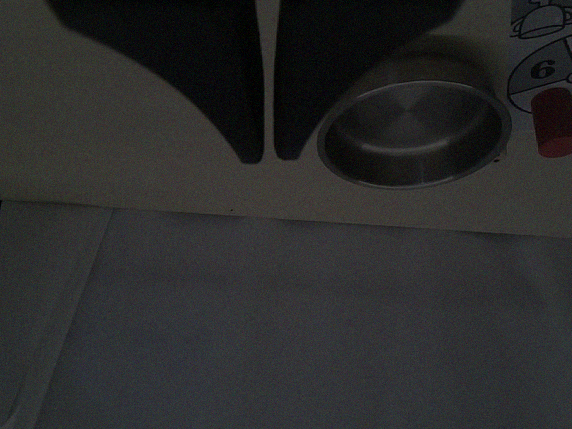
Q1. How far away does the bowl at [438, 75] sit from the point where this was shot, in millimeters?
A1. 356mm.

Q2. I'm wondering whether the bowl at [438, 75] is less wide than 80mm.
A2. No.

